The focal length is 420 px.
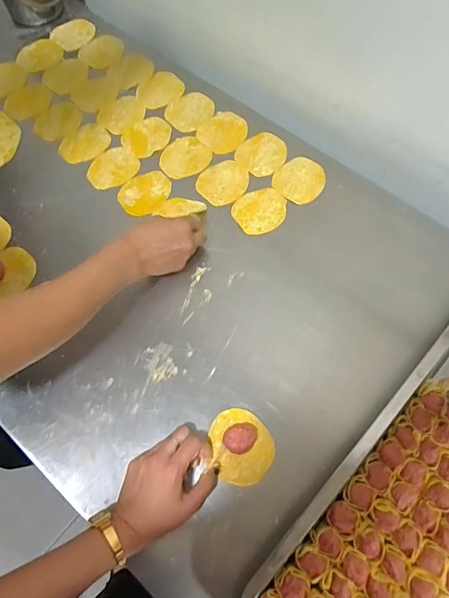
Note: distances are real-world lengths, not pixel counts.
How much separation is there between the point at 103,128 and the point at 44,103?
0.124 metres

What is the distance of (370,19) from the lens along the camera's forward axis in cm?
59.6

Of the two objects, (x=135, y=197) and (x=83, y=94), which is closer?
(x=135, y=197)

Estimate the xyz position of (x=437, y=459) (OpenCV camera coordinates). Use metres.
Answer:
(0.232, 0.175, 0.456)

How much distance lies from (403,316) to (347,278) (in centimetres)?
8.8

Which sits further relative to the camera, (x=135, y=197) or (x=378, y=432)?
(x=135, y=197)

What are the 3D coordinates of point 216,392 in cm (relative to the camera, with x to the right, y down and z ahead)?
(-0.9, 11.6, 52.1)

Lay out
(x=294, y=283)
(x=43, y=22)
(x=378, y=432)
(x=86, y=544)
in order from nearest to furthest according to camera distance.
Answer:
1. (x=86, y=544)
2. (x=378, y=432)
3. (x=294, y=283)
4. (x=43, y=22)

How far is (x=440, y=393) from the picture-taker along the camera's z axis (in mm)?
478

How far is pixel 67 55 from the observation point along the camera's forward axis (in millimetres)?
761

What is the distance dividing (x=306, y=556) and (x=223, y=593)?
0.317 feet

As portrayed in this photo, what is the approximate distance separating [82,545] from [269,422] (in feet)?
0.767

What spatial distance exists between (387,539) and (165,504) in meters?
0.230

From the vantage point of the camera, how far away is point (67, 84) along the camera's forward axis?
73.6cm

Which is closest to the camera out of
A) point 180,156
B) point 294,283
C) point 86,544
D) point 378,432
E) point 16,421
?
point 86,544

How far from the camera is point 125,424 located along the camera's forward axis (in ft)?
1.672

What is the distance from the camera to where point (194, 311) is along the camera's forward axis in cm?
56.7

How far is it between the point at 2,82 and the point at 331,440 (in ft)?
2.546

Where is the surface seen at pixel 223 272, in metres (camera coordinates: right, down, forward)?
(-0.001, -0.037, 0.589)

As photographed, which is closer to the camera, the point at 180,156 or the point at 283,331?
the point at 283,331

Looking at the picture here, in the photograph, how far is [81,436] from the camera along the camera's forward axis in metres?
0.506

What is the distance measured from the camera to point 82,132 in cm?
69.4

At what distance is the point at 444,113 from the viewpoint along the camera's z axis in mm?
568
